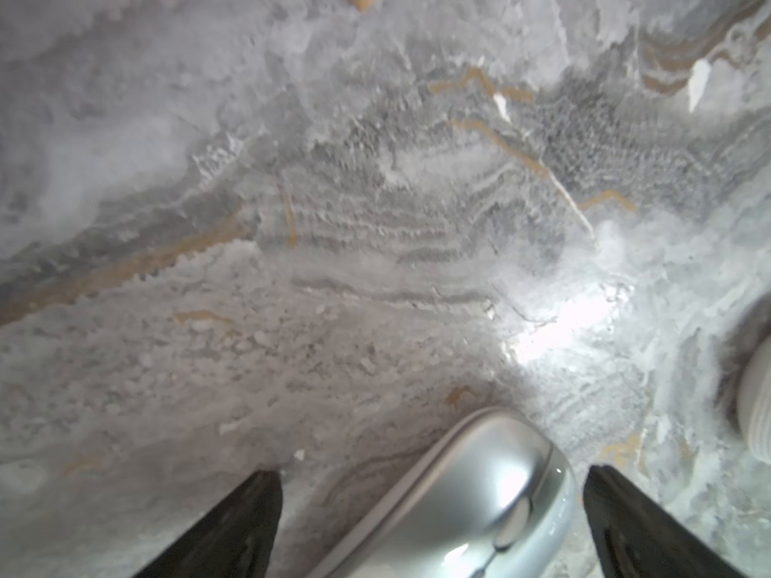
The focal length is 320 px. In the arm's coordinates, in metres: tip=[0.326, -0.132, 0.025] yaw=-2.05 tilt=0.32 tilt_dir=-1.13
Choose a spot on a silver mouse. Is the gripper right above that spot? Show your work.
Silver mouse: pixel (474, 516)
Going straight down, the gripper lands at: (433, 477)
Gap right in the picture ≈ 0.010 m
Gap up in the picture ≈ -0.007 m
Picture right, in the arm's axes = (cos(yaw), sin(yaw)) = (cos(-2.05), sin(-2.05)) = (-0.461, -0.887)
Picture up, in the arm's axes = (-sin(yaw), cos(yaw)) = (0.887, -0.461)
Move = gap right * picture right + gap up * picture up = 0.010 * (-0.461, -0.887) + (-0.007) * (0.887, -0.461) = (-0.011, -0.006) m
Goal = tip + move = (0.326, -0.132) + (-0.011, -0.006) = (0.315, -0.138) m
Length of the move = sqrt((-0.011)^2 + (-0.006)^2) = 0.013 m
Lined up (within 0.02 m)? 0.013 < 0.02, so yes
